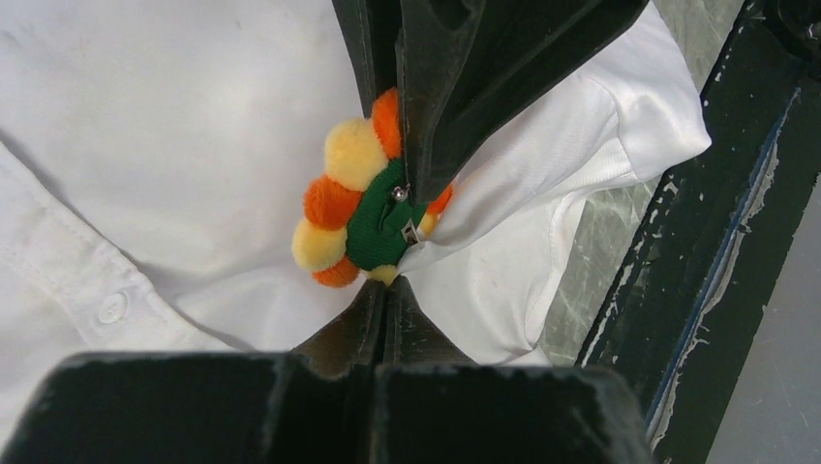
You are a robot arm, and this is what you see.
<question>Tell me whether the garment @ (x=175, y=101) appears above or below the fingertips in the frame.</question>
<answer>Above.</answer>
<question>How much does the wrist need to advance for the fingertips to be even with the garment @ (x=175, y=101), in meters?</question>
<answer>0.067 m.</answer>
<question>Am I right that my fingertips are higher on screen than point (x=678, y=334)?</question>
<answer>Yes.</answer>
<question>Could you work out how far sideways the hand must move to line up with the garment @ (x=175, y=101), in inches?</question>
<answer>Left 3.5 in.</answer>
